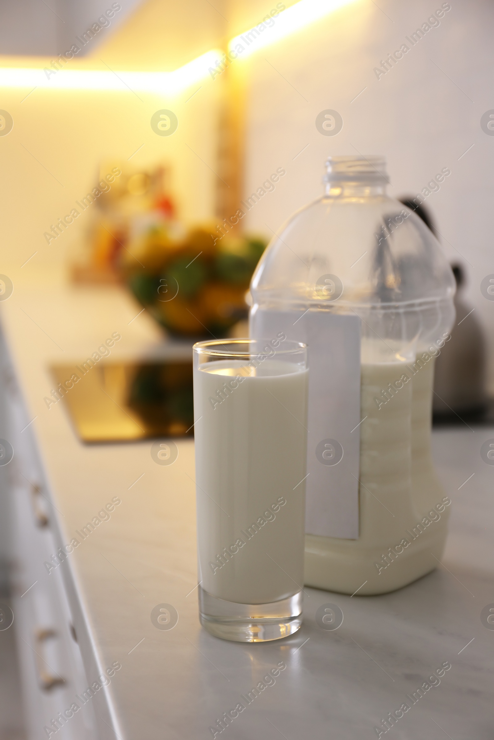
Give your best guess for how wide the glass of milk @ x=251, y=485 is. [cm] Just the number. 5.8
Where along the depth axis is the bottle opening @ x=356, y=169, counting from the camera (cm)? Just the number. 62.3
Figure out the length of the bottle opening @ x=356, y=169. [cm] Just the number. 3.5
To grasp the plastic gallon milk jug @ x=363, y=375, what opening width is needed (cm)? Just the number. 10.6
